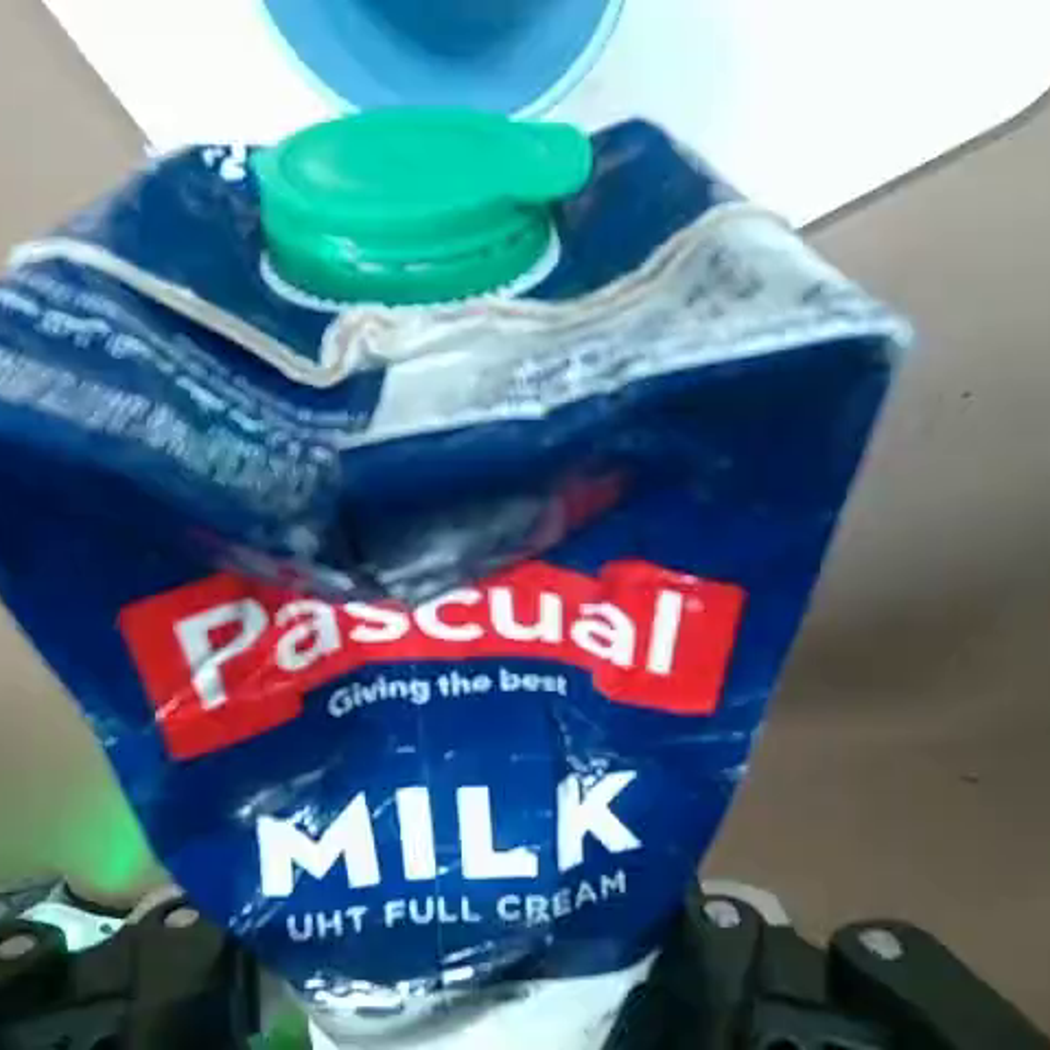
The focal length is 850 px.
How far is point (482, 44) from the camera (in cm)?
22.9
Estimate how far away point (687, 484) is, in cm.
6.9
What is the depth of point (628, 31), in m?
0.252
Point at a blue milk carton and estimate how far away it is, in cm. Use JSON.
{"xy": [458, 635], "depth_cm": 7.6}
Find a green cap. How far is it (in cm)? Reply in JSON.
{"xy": [416, 204], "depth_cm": 8.0}
